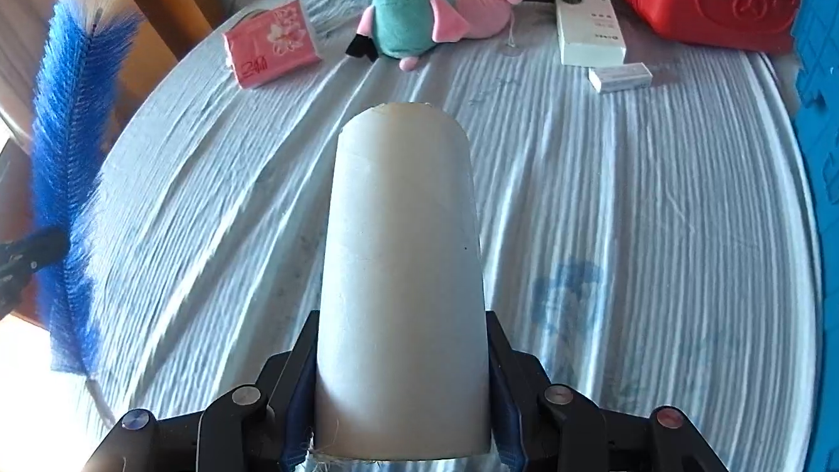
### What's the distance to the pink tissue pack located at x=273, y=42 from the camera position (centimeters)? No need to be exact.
Approximately 45 cm

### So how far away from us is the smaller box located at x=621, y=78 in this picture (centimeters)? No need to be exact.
Approximately 35 cm

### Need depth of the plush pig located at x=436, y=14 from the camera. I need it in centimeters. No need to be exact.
Approximately 39 cm

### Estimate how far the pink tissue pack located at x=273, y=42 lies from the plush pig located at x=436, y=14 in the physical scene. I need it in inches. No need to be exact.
Approximately 8 in

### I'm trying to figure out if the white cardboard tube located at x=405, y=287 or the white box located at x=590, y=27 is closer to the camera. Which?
The white cardboard tube

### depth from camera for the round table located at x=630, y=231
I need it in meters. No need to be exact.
Approximately 0.29 m

